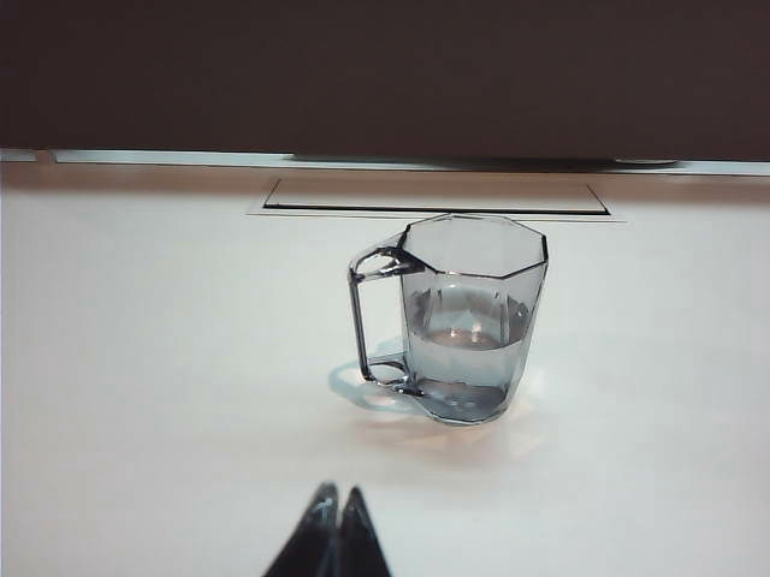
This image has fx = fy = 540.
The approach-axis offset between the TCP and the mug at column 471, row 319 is seventeen centimetres.
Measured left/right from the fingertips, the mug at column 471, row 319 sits five centimetres to the right.
